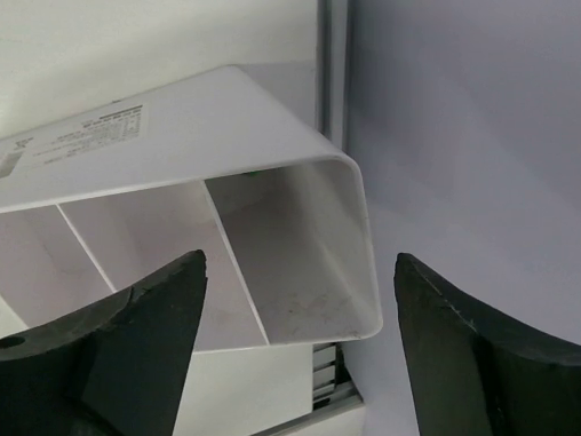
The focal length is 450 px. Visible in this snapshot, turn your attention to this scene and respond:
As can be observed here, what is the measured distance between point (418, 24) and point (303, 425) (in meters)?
0.385

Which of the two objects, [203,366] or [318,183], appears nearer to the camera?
[318,183]

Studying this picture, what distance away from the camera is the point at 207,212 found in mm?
285

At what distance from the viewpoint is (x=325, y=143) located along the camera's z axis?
5.98 inches

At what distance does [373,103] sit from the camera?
0.951 ft

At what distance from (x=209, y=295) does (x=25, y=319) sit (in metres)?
0.083

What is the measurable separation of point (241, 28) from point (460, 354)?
213 mm

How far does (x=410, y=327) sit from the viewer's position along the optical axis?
12.2 centimetres

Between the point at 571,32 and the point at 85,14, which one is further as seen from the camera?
the point at 85,14

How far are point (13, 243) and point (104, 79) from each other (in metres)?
0.092

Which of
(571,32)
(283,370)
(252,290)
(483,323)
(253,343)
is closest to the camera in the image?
(483,323)

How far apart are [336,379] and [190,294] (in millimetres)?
378

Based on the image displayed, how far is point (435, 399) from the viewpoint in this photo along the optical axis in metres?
0.098

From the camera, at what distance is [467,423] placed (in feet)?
0.253

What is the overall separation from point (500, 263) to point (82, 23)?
23.3cm

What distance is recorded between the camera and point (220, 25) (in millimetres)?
236

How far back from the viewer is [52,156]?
19.6cm

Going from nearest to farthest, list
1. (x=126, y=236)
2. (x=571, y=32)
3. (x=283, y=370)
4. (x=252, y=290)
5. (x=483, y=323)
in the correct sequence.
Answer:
(x=483, y=323)
(x=571, y=32)
(x=252, y=290)
(x=126, y=236)
(x=283, y=370)

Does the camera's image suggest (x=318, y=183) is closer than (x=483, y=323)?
No

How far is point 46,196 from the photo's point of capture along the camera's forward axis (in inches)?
6.53

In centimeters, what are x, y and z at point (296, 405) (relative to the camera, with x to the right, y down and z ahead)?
(0.6, 18.3, 44.1)

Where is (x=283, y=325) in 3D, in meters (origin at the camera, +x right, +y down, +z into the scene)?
(-0.003, 0.051, 0.214)

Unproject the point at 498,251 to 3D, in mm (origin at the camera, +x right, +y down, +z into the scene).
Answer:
(102, 16, 216)
